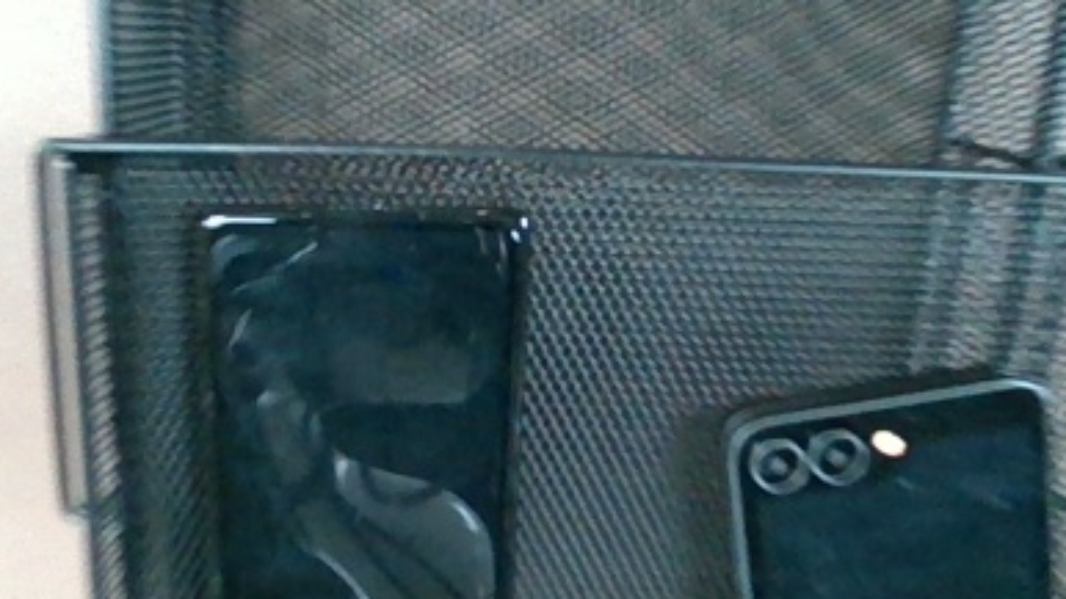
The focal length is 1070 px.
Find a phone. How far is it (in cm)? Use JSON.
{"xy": [887, 501], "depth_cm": 25.0}
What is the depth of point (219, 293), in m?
0.250
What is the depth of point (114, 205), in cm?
23.6
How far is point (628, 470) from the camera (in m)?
0.383
